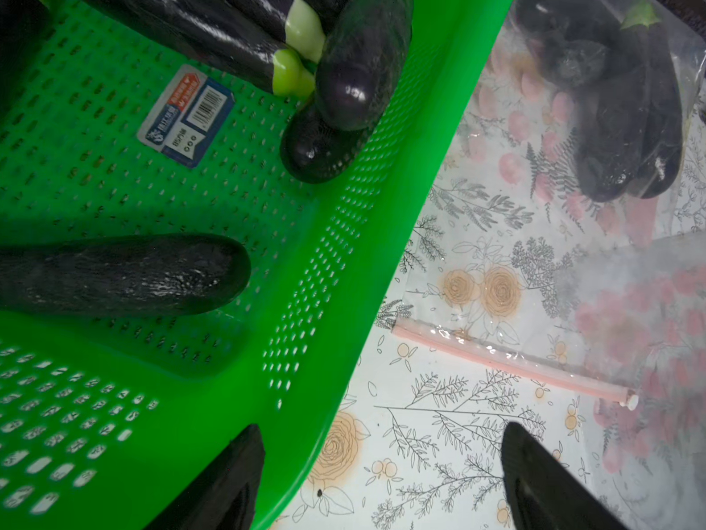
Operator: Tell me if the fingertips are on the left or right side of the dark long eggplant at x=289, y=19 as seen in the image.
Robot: right
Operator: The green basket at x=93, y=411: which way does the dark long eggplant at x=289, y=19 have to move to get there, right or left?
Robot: left
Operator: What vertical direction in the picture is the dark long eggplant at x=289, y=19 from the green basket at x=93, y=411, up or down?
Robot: up
